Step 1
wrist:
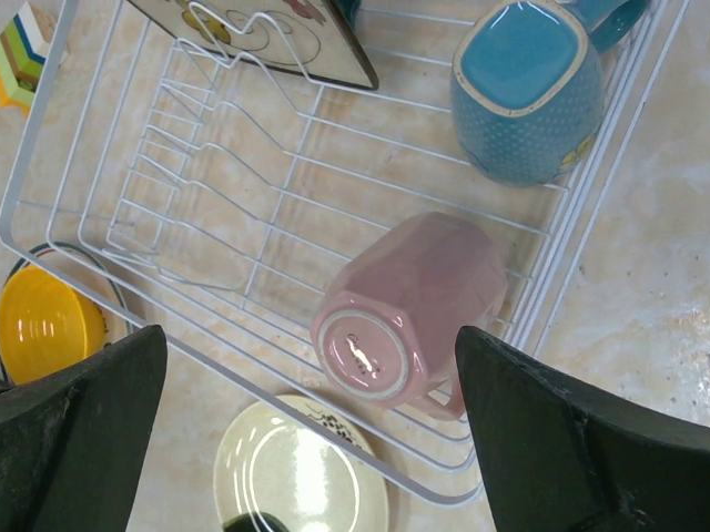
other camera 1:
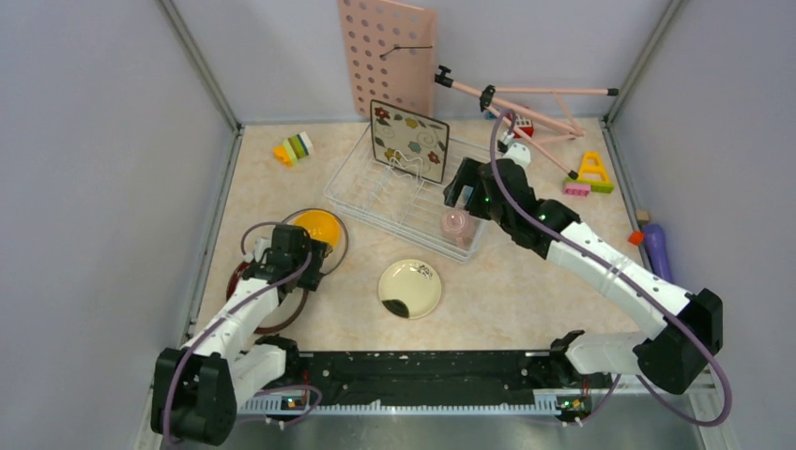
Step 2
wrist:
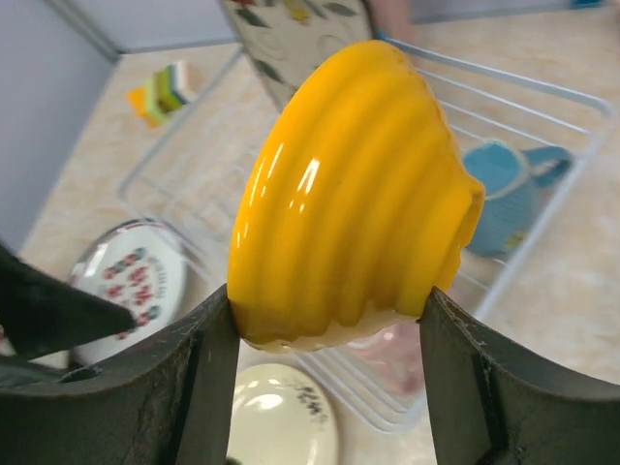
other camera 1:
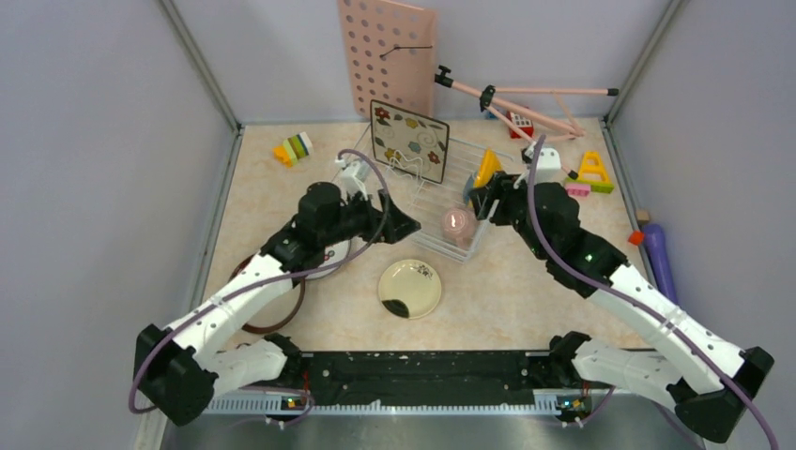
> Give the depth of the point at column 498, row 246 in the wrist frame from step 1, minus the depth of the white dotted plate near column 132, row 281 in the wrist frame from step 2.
-23.9 centimeters
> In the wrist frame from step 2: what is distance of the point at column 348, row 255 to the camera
around 11.9 centimeters
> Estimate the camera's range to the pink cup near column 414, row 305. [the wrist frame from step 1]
around 21.9 centimeters
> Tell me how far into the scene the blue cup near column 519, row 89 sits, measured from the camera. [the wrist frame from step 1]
around 21.2 centimeters
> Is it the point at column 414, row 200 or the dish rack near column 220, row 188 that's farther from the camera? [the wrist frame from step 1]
the dish rack near column 220, row 188
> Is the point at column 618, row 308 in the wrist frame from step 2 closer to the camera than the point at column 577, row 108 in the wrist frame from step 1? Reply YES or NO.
NO
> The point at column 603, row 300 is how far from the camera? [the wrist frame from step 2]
around 35.3 centimeters
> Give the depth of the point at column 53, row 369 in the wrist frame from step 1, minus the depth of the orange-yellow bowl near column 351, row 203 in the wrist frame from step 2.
32.0 centimeters
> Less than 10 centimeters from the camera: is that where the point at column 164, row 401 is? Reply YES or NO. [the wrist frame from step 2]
YES
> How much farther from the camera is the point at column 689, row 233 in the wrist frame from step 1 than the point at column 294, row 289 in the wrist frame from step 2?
17.7 centimeters
